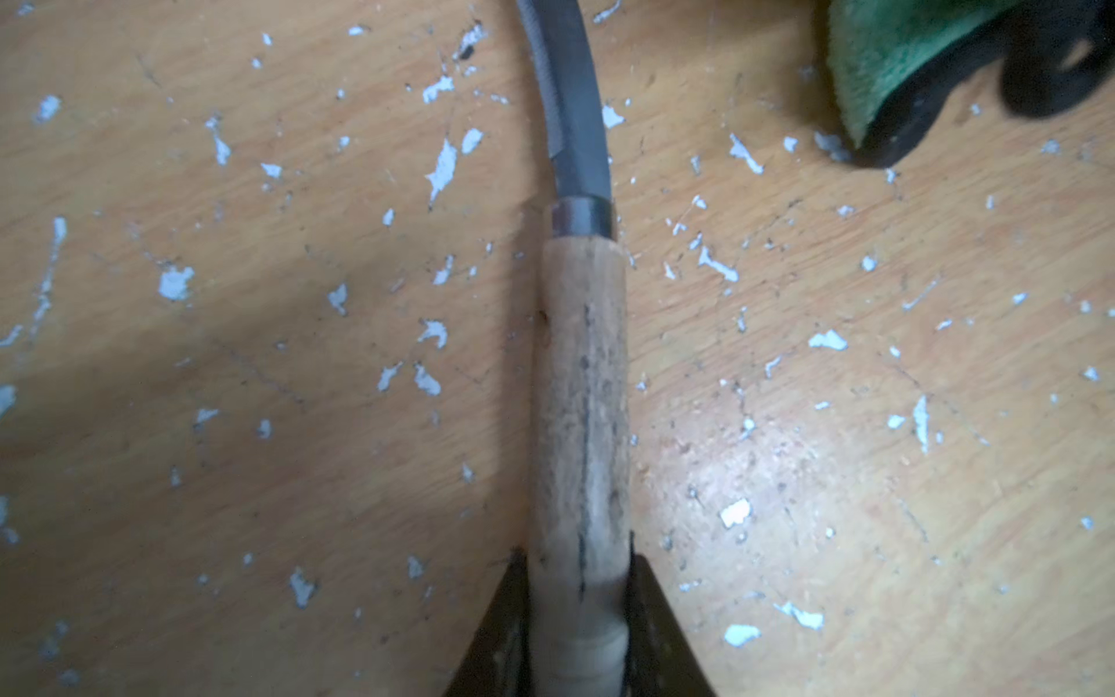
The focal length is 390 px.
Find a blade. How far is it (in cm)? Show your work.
Location: (563, 71)
Edges: (543, 104), (599, 93)
Span in pixels = √((599 − 543)² + (104 − 93)²) = 57 px
True span ≈ 1.3 cm
Distance = focal length × true span ÷ span in pixels = 390 × 1.3 ÷ 57 = 8.9 cm
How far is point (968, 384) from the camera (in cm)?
10.6
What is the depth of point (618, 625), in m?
0.080
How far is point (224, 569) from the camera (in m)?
0.097
